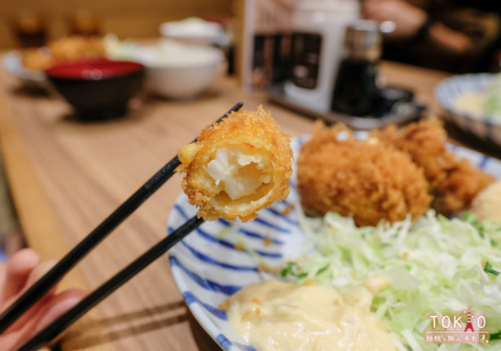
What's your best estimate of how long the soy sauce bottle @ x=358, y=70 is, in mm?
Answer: About 116mm.
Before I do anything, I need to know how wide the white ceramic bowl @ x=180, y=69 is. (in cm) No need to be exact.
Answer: About 10cm.
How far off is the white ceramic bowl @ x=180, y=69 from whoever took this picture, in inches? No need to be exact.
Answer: About 24in.
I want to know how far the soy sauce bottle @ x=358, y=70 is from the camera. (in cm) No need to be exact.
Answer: About 56cm.
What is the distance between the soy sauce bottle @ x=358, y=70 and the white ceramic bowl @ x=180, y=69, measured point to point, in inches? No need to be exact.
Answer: About 9in.
